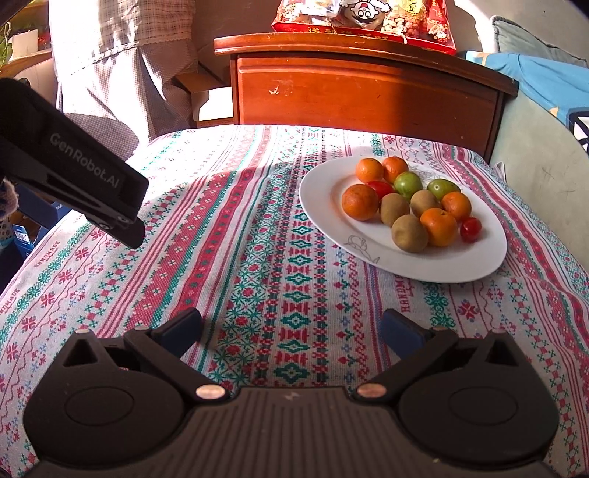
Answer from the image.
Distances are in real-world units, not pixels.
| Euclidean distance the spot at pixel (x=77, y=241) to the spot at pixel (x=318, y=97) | 38 centimeters. |
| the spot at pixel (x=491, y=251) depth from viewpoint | 19 centimeters. |
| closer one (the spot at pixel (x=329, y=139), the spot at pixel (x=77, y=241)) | The spot at pixel (x=77, y=241). |
